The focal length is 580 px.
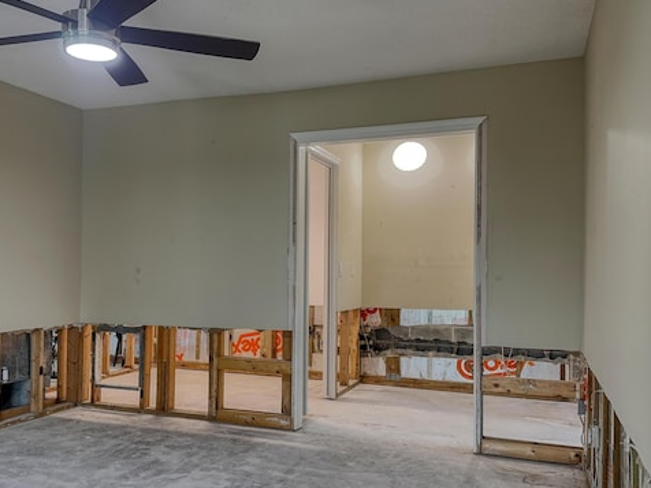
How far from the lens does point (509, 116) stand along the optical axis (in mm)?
4127

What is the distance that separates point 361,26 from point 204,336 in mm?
4818

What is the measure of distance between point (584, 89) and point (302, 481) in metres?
3.07

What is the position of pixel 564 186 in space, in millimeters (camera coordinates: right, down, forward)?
(1585, -381, 3988)

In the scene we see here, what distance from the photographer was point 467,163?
6.26 meters

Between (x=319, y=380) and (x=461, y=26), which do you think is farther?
(x=319, y=380)

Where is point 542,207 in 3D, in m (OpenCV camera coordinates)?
(1.46, -0.25, 4.04)

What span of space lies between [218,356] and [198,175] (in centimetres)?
154

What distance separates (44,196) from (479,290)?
3.62 meters

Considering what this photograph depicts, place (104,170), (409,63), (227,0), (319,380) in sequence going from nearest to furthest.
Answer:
(227,0)
(409,63)
(104,170)
(319,380)

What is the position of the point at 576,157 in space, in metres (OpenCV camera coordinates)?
(1.66, -0.57, 3.98)

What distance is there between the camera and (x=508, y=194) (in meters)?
4.11

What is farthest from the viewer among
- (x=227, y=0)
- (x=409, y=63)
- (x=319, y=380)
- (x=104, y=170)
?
(x=319, y=380)

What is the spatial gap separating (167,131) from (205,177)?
0.56 metres

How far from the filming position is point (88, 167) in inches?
206

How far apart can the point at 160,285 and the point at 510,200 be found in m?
2.93

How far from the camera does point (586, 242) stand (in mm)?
3760

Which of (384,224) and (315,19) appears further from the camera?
(384,224)

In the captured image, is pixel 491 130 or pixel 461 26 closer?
pixel 461 26

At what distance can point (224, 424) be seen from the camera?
4705mm

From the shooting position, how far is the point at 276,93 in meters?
4.70

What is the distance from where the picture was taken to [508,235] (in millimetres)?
4104

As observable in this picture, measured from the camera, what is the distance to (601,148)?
290 centimetres
